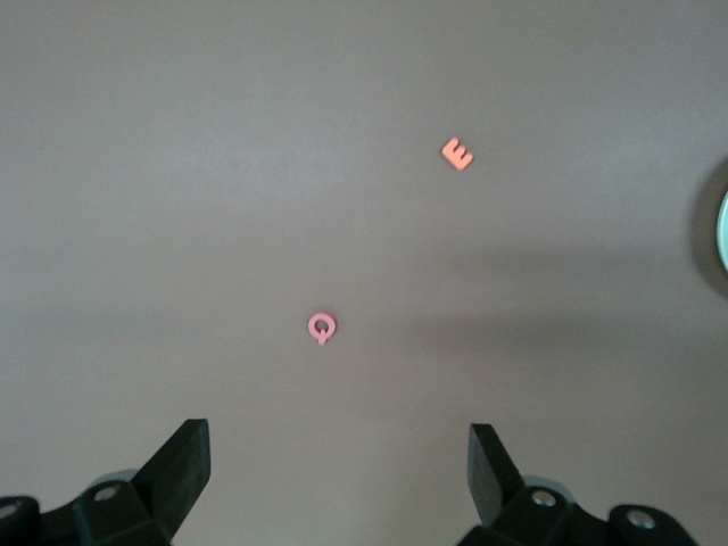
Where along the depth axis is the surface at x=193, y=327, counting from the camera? 56.0 centimeters
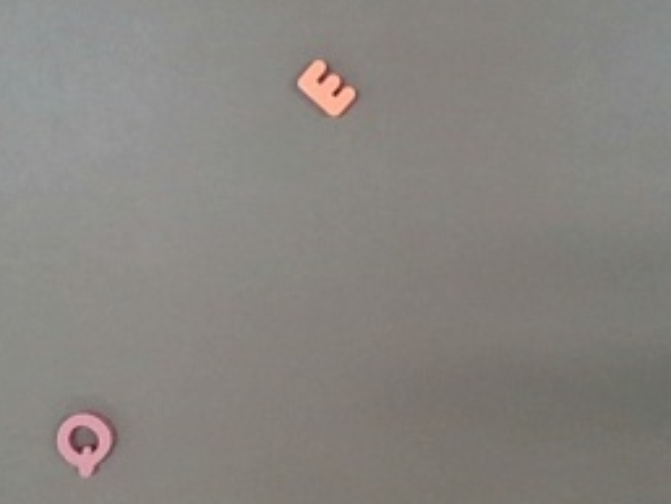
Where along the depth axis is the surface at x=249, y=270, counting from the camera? 61.1 centimeters
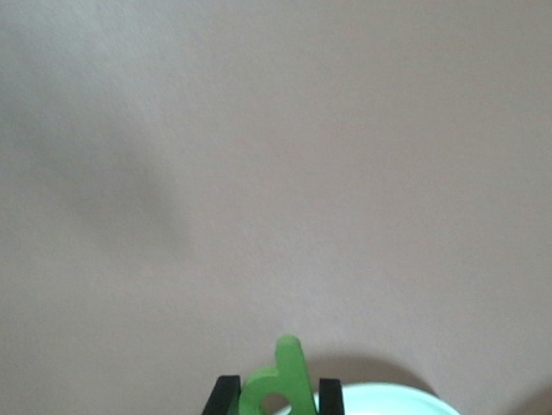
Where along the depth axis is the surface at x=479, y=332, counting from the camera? 31.4 centimeters
